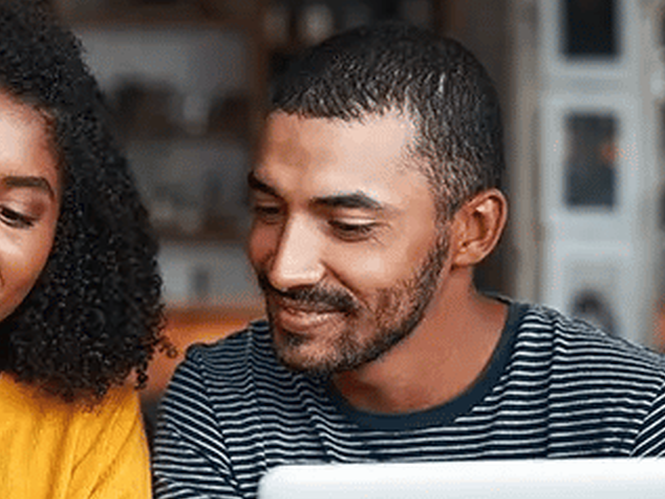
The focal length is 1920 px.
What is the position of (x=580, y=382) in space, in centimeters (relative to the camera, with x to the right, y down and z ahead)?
(23, 12, 180)

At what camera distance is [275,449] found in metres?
1.76

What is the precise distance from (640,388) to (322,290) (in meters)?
0.32

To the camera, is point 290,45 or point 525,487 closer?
point 525,487

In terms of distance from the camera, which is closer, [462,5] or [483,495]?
[483,495]

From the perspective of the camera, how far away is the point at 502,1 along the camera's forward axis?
5.34 metres

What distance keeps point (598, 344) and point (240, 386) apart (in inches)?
13.4

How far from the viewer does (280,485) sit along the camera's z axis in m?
1.06

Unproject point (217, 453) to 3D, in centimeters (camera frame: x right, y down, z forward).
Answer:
(-11, 19, 176)

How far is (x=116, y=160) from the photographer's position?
1831mm

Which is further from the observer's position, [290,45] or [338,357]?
[290,45]

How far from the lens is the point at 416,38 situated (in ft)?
5.90

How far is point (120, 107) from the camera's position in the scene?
742cm

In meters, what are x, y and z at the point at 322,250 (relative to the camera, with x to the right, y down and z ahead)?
(-0.01, 0.00, 1.68)

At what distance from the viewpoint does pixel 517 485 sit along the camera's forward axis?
1086mm

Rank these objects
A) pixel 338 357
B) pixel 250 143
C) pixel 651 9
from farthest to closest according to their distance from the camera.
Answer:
pixel 250 143, pixel 651 9, pixel 338 357

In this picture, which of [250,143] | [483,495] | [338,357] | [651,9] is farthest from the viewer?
[250,143]

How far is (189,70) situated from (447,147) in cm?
599

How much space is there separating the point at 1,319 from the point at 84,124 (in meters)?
0.19

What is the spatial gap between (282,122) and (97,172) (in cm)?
19

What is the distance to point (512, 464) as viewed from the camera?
1.09 m

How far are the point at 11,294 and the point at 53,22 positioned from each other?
280mm

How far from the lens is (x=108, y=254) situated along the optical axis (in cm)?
186
